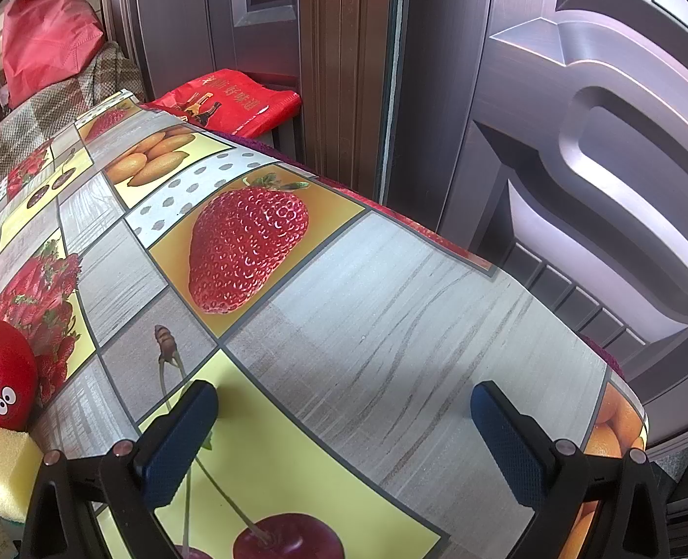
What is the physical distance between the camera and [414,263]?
13.8 centimetres

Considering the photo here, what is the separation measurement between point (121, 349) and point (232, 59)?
69.5 cm

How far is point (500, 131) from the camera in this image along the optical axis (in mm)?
302

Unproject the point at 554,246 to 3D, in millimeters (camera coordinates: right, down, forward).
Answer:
(303, -52, 358)

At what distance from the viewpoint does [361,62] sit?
0.24m

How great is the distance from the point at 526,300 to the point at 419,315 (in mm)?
57

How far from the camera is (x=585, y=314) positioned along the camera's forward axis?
0.38 m

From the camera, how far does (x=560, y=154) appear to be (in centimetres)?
26.5

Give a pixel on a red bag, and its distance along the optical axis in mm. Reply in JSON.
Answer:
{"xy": [230, 97], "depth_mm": 505}

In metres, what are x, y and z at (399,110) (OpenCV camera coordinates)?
(0.057, -0.178, 0.279)

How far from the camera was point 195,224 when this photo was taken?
0.16m

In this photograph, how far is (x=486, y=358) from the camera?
0.371 feet

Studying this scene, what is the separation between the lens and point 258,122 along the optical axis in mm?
463

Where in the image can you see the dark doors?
(592, 160)

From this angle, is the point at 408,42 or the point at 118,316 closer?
the point at 118,316

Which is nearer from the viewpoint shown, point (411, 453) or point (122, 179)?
point (411, 453)

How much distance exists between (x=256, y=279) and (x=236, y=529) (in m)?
0.11

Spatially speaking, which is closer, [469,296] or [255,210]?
[469,296]

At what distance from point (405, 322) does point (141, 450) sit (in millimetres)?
107
